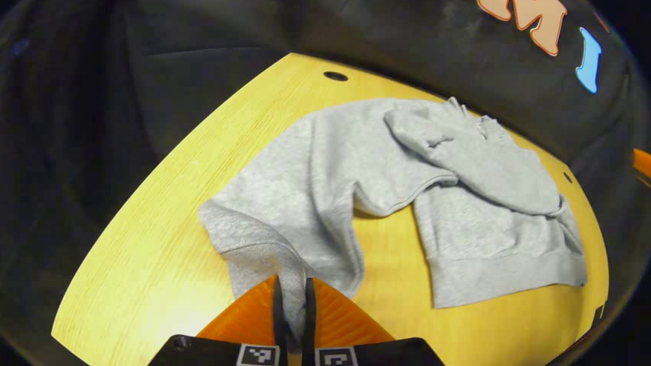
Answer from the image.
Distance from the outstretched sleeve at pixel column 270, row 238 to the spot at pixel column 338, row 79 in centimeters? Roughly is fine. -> 46 centimeters
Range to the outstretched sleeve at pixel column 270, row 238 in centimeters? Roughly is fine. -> 14 centimeters
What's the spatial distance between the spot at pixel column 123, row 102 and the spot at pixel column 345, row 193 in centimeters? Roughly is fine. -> 50 centimeters
